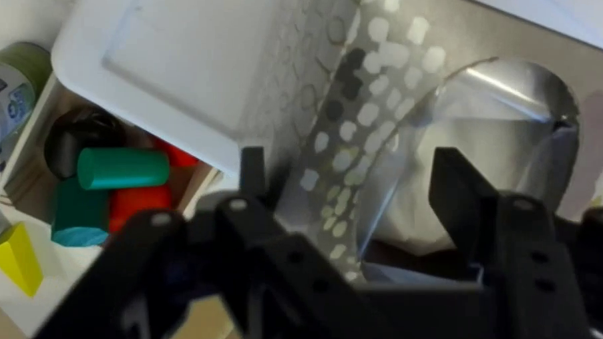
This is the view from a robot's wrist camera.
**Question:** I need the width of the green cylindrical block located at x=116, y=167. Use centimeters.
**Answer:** 2.9 cm

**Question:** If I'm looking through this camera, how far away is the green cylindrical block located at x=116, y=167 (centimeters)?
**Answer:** 34.6 cm

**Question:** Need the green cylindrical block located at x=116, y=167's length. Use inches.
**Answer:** 2.5 in

